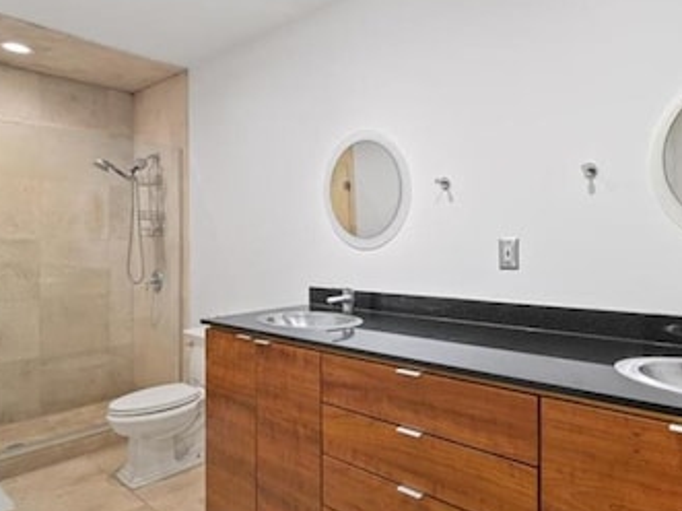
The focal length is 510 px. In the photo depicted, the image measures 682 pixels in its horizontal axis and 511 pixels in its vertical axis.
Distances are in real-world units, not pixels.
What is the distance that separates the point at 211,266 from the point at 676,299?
2.72 m

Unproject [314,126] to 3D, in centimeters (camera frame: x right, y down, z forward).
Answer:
(-11, -67, 270)

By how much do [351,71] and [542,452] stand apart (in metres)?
1.94

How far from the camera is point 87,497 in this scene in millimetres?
2843

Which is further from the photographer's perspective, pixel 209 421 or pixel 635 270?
pixel 209 421

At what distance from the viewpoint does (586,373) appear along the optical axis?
1223 millimetres

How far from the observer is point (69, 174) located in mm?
3854

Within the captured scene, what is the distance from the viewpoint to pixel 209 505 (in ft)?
7.64

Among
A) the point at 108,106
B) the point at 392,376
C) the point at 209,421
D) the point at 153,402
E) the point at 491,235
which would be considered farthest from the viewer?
the point at 108,106

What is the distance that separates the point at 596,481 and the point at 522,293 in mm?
851

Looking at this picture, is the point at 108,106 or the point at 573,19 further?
the point at 108,106

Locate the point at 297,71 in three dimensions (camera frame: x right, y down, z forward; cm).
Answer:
(-20, -99, 280)

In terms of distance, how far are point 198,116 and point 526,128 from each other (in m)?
2.39

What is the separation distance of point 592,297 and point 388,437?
2.71 feet

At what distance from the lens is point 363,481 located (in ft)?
5.35

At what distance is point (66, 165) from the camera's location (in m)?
3.84

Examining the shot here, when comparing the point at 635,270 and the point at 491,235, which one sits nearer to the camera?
the point at 635,270

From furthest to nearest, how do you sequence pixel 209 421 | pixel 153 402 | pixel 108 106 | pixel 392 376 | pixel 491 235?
pixel 108 106 → pixel 153 402 → pixel 209 421 → pixel 491 235 → pixel 392 376

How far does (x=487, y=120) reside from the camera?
6.37 ft

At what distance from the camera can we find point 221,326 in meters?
2.21

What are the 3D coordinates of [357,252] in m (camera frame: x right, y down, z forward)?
(0.11, -0.02, 2.50)

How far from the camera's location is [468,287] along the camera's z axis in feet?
6.70

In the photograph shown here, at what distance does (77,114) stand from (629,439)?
4032 millimetres
